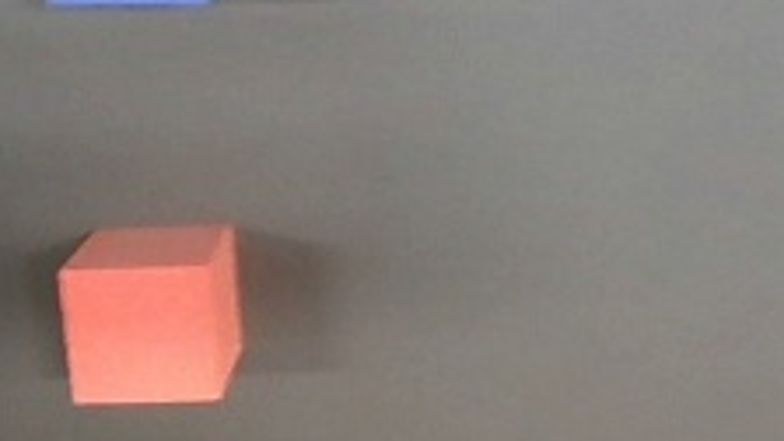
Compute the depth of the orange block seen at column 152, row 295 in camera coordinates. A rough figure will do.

56 centimeters

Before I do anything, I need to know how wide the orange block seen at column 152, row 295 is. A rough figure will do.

7 centimeters

